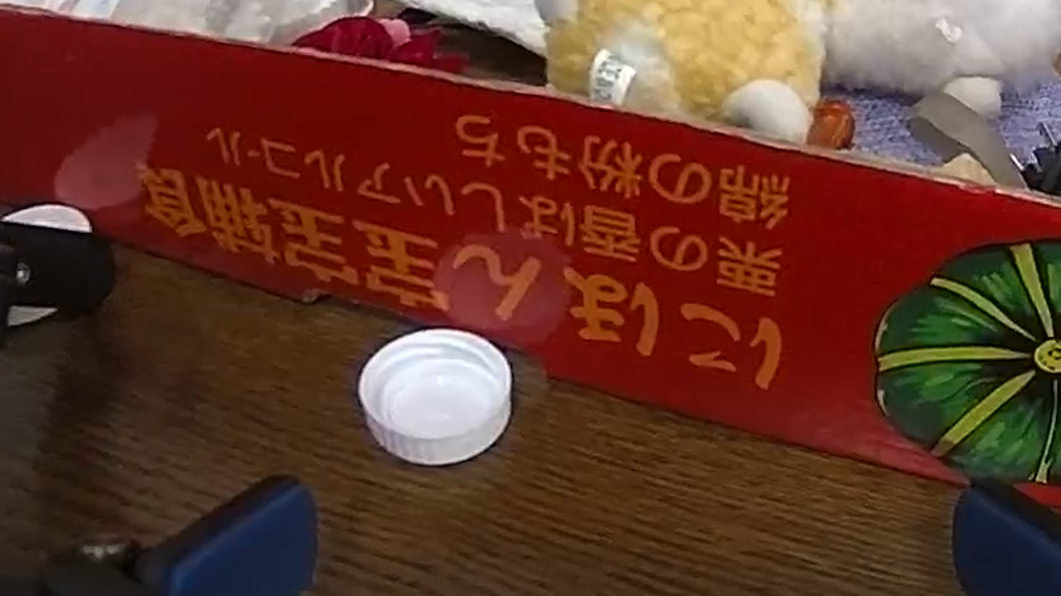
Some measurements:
Input: Which is at less depth: the red cardboard box or the white bottle cap at column 436, row 394?
A) the red cardboard box B) the white bottle cap
Output: A)
Input: Would the white bottle cap at column 436, row 394 go between two walls 0.5 inches apart?
A) Yes B) No
Output: B)
